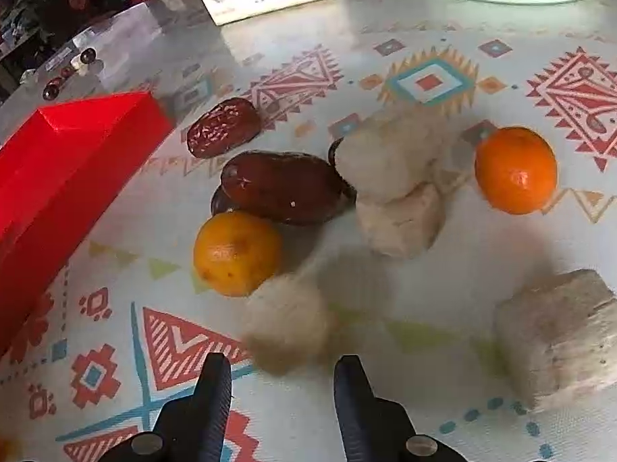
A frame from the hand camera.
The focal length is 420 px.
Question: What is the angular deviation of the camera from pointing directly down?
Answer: 44°

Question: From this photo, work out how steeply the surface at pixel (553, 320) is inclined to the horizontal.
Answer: 16°

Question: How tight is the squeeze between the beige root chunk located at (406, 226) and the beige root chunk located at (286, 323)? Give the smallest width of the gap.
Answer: 2.9 centimetres

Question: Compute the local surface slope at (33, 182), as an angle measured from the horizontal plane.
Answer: 1°

